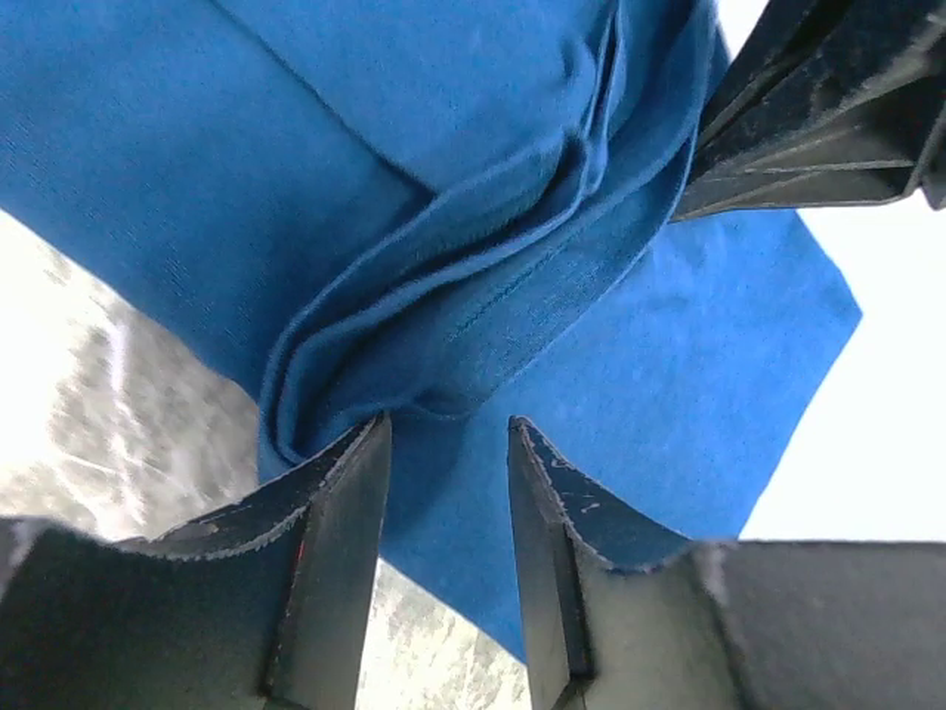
[request] How far must I push the gripper forward so the fingertips line up with the navy cloth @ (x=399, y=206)?
[reply] roughly 1.8 in
[request] Do we move right or left to line up with the navy cloth?
[reply] left
